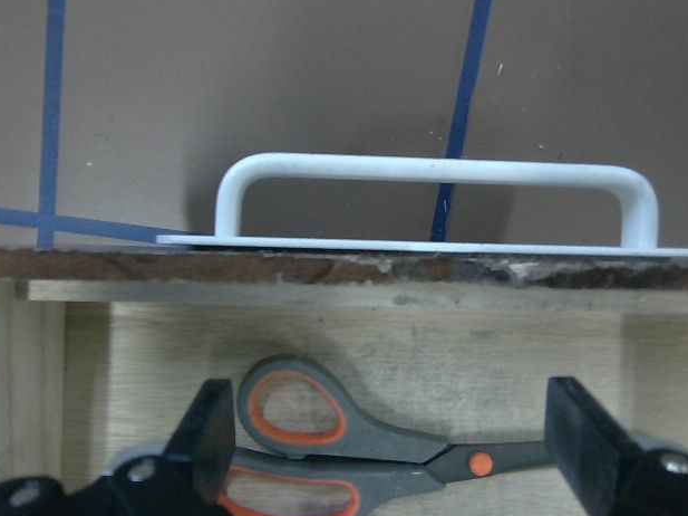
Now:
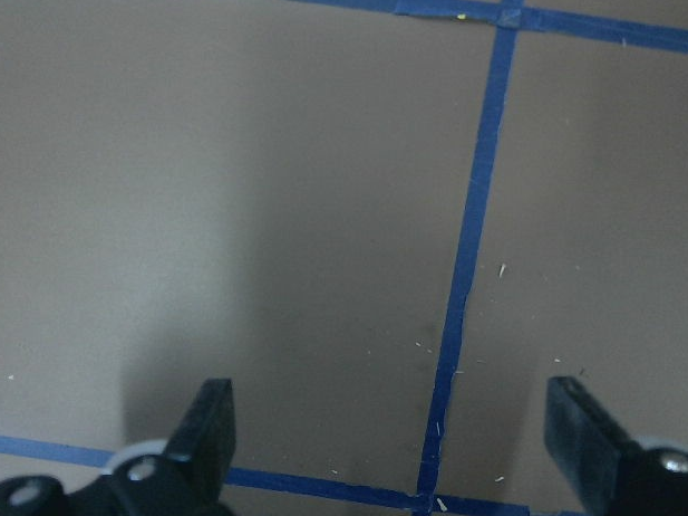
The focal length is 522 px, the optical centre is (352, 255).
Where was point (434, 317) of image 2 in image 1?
[444, 110]
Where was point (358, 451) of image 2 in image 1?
[381, 226]
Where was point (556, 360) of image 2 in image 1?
[540, 146]
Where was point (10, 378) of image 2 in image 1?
[89, 164]
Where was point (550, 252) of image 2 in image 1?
[537, 55]
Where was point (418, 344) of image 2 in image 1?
[431, 133]
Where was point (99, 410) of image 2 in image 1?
[166, 193]
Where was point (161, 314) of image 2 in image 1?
[219, 107]
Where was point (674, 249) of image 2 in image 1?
[634, 53]
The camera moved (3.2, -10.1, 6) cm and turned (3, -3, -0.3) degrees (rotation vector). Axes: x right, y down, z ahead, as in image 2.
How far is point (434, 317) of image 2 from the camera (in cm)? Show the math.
Match in image 1: (444, 110)
Lens distortion: small
Without the rotation = (444, 110) rotated by (-3, 3, 0.3) degrees = (472, 138)
Parallax in y = 138 - 317 = -179 px
Pixels from centre = 138 - 255 = -117 px
Depth = (focal length * move down - pixels from centre * move ahead) / parallax = (522 * (-10.1) - (-117) * 6) / (-179) = (-5272.2 - (-702)) / (-179) = -4570.2 / (-179) = 25.5 cm
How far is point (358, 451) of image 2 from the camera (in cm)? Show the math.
Match in image 1: (381, 226)
Lens distortion: small
Without the rotation = (381, 226) rotated by (-3, 3, 0.3) degrees = (409, 254)
Parallax in y = 254 - 451 = -197 px
Pixels from centre = 254 - 255 = -1 px
Depth = (focal length * move down - pixels from centre * move ahead) / parallax = (522 * (-10.1) - (-1) * 6) / (-197) = (-5272.2 - (-6)) / (-197) = -5266.2 / (-197) = 26.7 cm
